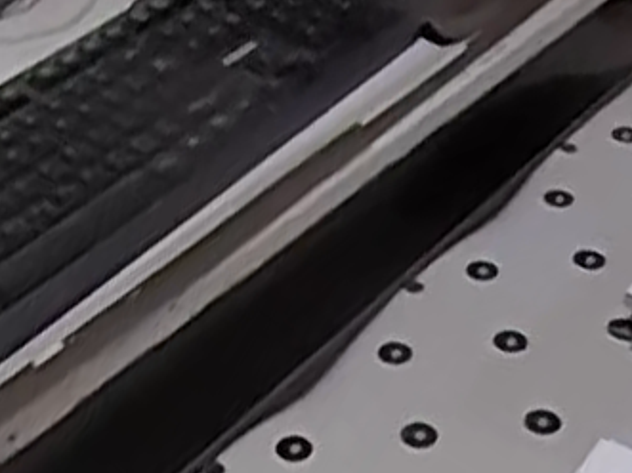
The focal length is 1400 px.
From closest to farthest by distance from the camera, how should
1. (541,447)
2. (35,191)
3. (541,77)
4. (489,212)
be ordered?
1. (35,191)
2. (541,447)
3. (489,212)
4. (541,77)

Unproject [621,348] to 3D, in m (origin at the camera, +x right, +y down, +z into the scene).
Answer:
(0.180, 0.066, 0.834)

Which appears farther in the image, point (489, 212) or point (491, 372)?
point (489, 212)

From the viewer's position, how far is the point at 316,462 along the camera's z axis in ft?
2.510

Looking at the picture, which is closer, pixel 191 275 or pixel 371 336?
pixel 191 275

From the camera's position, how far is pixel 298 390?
80.0 cm

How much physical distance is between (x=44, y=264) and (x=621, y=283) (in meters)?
0.402

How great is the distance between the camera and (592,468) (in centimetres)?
76.0

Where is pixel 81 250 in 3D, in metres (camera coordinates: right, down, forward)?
(-0.111, 0.007, 0.656)

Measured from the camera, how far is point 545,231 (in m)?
0.930

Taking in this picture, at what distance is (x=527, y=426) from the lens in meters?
0.784

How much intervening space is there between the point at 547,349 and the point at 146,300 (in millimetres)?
278

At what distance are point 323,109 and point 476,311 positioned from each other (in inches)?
6.93

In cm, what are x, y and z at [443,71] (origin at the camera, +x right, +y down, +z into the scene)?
(7.7, -10.0, 85.1)

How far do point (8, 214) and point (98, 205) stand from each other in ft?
0.144

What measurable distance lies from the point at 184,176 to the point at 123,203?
0.041m

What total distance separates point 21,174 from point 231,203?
4.27 inches

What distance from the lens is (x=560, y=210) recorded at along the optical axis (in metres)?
0.948

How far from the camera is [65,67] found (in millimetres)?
764

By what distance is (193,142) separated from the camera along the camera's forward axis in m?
0.728

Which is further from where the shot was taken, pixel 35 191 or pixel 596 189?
pixel 596 189

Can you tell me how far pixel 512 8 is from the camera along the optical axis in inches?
37.78

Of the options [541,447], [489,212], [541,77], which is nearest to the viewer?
[541,447]
